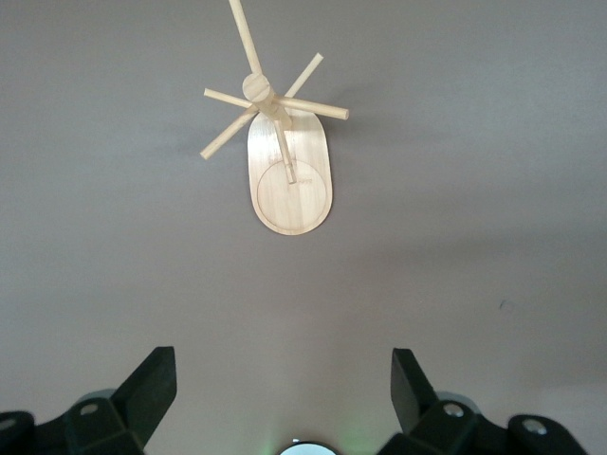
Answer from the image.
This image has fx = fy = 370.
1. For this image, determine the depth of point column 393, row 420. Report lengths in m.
Close to 0.702 meters.
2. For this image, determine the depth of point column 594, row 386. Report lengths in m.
Close to 0.678 meters.
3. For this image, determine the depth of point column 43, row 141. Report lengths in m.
Close to 0.627 meters.
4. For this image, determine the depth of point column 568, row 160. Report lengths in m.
Close to 0.609 meters.
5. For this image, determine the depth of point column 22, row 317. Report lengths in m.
Close to 0.686 meters.
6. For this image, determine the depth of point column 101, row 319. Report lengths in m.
Close to 0.683 meters.
